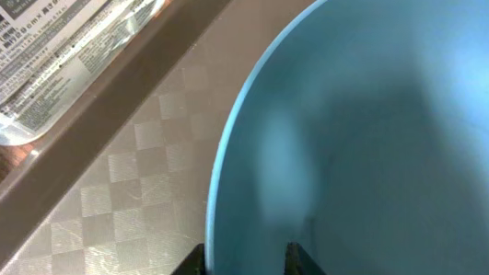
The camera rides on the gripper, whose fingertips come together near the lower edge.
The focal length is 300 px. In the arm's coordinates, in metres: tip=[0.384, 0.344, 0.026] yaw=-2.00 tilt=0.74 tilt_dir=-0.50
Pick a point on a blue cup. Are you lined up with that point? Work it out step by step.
Blue cup: at (376, 168)
Spot straight below the gripper: (240, 268)
Gap right in the image ≈ 0.058 m
Gap up in the image ≈ 0.040 m
Image right, in the arm's axes = (cos(yaw), sin(yaw)) = (cos(-2.00), sin(-2.00)) = (-0.416, -0.909)
Image up, in the arm's axes = (-sin(yaw), cos(yaw)) = (0.909, -0.416)
Move = gap right · image right + gap up · image up = 0.058 · (-0.416, -0.909) + 0.040 · (0.909, -0.416) = (0.012, -0.069) m
Goal = tip + move = (0.384, 0.344) + (0.012, -0.069) = (0.396, 0.275) m
Distance to move = √(0.012² + (-0.069)²) = 0.070 m
Lined up (within 0.02 m)? 0.070 ≥ 0.02, so no
